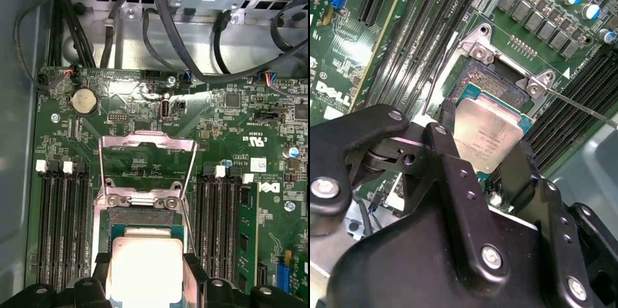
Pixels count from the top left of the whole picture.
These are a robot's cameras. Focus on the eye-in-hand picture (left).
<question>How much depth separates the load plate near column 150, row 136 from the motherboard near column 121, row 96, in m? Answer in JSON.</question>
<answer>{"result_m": 0.058}</answer>
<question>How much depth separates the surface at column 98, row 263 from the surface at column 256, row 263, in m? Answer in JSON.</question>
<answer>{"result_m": 0.044}</answer>
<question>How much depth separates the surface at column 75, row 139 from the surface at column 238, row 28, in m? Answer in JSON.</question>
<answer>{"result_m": 0.033}</answer>
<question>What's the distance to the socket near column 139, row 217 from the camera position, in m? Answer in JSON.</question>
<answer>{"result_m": 0.199}</answer>
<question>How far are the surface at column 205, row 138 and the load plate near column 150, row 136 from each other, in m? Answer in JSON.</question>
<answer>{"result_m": 0.075}</answer>
